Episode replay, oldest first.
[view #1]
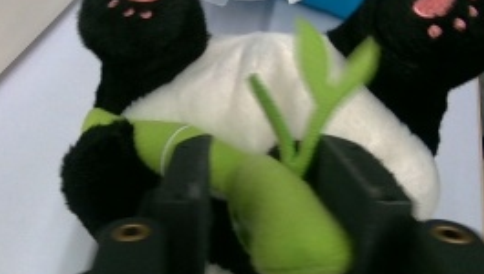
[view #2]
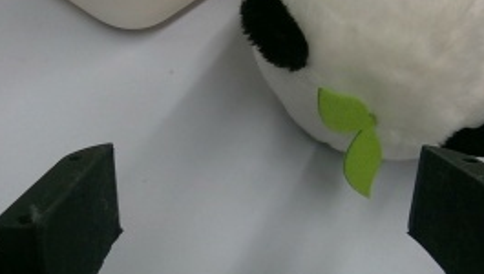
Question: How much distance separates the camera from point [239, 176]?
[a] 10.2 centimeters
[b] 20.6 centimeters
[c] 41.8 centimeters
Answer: [b] 20.6 centimeters

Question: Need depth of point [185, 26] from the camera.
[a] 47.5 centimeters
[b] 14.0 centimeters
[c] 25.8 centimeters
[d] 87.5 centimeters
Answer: [c] 25.8 centimeters

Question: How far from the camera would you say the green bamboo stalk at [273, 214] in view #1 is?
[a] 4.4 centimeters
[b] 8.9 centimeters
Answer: [b] 8.9 centimeters

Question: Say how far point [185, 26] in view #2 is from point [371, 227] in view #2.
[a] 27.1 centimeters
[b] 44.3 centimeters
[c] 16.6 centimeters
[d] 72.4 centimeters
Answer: [c] 16.6 centimeters

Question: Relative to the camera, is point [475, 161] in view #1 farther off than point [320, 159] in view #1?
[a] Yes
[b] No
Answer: [a] Yes

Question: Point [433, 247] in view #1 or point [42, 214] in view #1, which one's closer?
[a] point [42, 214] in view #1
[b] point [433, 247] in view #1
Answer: [b] point [433, 247] in view #1

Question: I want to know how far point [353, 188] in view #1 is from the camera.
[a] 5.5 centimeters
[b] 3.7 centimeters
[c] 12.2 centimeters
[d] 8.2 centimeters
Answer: [d] 8.2 centimeters

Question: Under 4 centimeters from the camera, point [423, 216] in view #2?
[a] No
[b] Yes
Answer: [a] No

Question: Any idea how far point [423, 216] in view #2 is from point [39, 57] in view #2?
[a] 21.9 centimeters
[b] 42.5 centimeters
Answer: [a] 21.9 centimeters

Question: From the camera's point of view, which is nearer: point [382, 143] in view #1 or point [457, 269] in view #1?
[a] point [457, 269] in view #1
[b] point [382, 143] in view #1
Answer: [a] point [457, 269] in view #1

